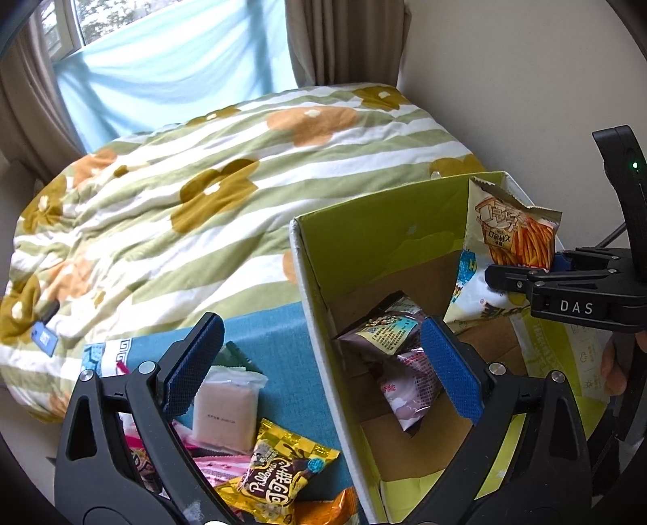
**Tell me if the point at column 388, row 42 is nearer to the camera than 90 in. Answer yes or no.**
Yes.

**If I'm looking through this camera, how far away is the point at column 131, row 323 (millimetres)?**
Close to 455 mm.

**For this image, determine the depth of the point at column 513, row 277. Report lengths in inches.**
It's about 6 in away.

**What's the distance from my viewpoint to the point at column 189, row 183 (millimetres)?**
Roughly 672 mm from the viewpoint.

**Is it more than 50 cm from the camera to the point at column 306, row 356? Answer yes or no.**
No.

